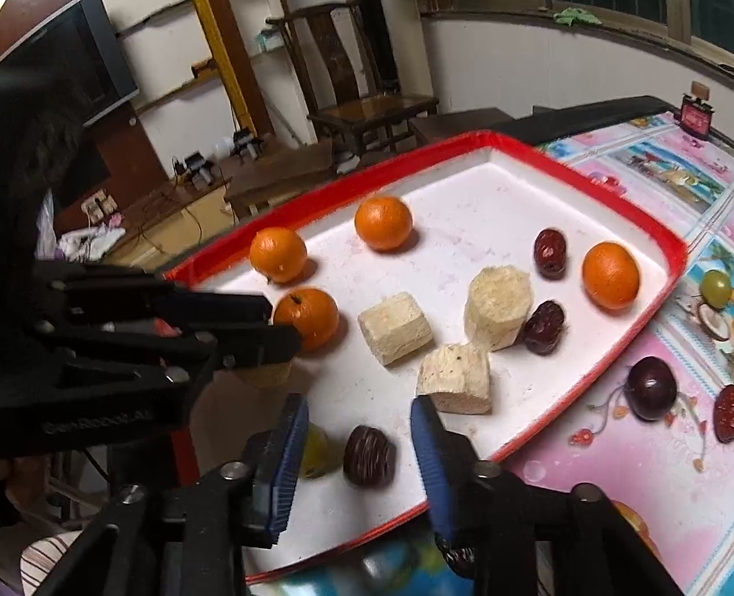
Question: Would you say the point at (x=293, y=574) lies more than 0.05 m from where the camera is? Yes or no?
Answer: Yes.

